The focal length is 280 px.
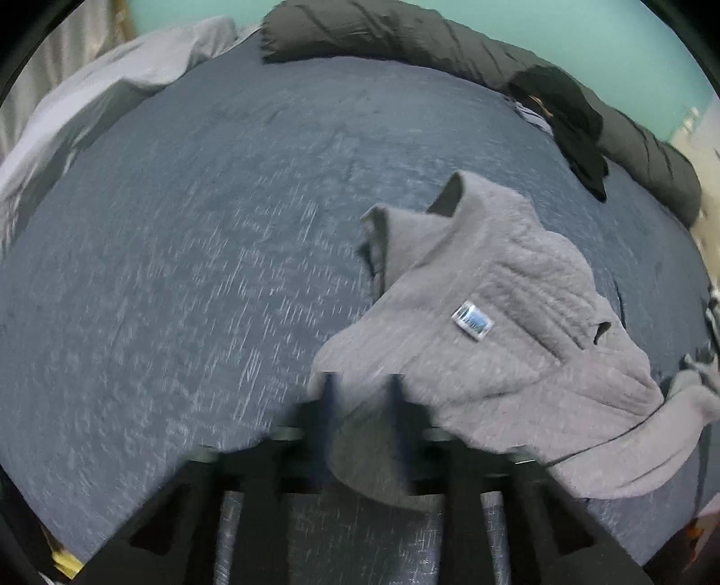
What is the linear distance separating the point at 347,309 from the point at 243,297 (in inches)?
3.20

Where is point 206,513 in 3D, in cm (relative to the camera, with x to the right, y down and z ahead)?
(-3.9, 5.2, 4.8)

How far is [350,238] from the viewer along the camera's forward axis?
0.781ft

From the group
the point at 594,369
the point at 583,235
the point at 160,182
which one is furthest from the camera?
the point at 583,235

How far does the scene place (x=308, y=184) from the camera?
0.865 feet

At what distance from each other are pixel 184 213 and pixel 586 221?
0.56m

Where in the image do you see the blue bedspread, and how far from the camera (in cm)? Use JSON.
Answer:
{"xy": [180, 270], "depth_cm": 20.0}

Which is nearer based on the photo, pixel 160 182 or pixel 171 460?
pixel 171 460

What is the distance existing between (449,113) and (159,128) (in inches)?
20.42

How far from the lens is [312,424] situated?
0.09m

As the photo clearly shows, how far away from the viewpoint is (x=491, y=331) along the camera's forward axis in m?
0.15

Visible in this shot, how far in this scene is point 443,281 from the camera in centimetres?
15.2

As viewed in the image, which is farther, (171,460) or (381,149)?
(381,149)

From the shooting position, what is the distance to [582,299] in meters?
0.15

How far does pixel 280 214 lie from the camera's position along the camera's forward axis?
0.24 metres

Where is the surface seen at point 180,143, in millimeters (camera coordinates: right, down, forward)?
(-258, -234, 283)

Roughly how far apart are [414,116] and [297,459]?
481 millimetres

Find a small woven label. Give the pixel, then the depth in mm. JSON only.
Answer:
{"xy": [471, 321], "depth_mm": 151}

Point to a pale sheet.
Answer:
[113,90]

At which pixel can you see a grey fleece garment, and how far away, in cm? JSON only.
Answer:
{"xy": [495, 279], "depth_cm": 14.8}

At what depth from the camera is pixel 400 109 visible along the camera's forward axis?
38.1 cm
